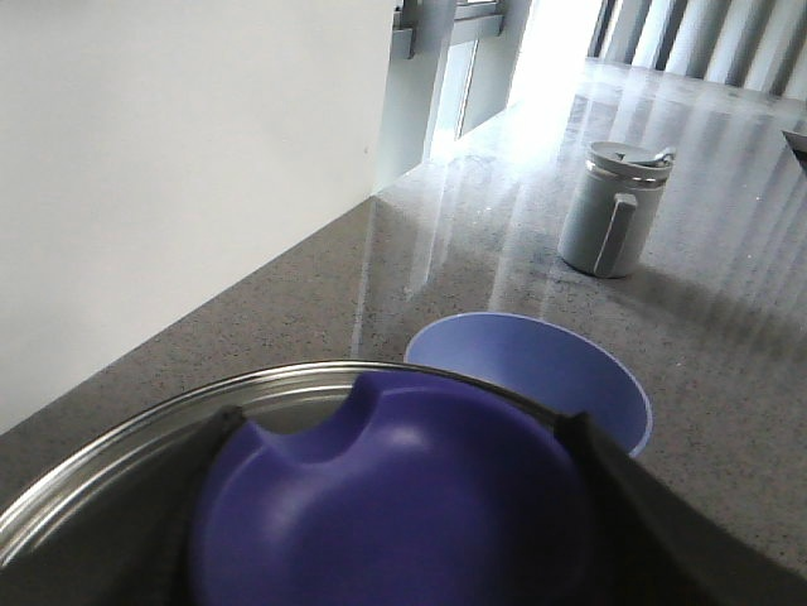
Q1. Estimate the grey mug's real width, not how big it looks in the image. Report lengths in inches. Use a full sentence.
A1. To grasp the grey mug, the gripper must open about 3.1 in.

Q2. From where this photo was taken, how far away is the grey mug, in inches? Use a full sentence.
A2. The camera's distance to the grey mug comes out to 23.6 in.

